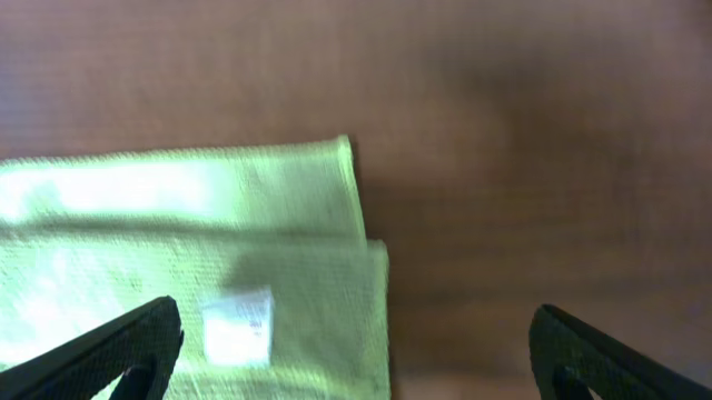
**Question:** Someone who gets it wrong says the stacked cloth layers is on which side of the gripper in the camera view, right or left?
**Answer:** Right.

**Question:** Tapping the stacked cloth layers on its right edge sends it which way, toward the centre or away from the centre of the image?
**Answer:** Away from the centre.

